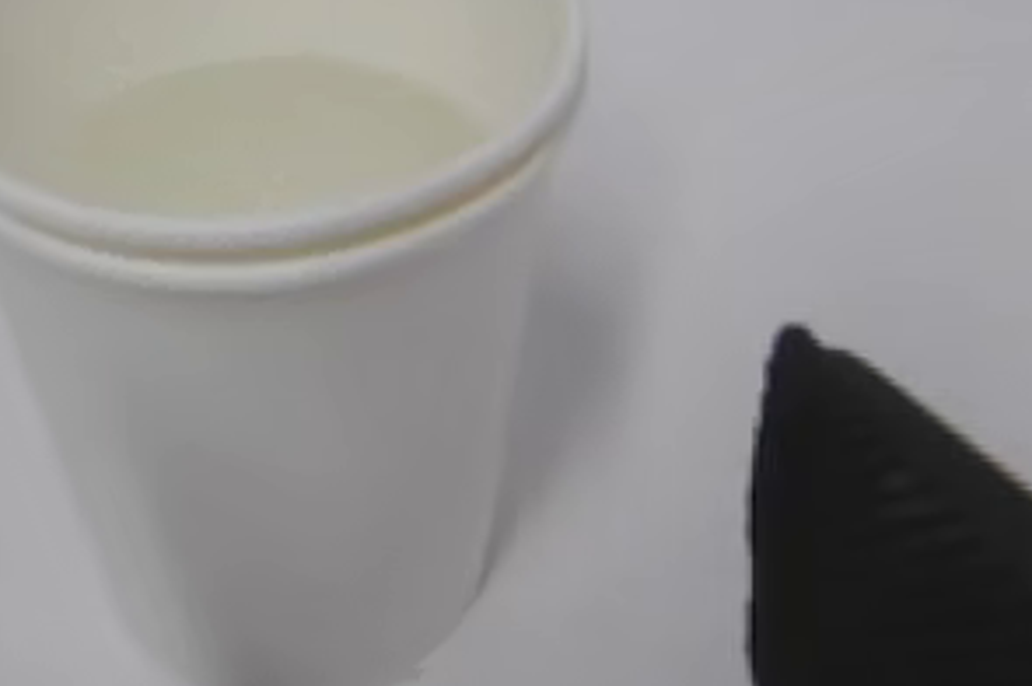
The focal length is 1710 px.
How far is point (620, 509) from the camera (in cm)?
23.9
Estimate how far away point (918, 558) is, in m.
0.093
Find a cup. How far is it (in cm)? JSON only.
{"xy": [250, 78], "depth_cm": 22.8}
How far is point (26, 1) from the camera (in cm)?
20.6
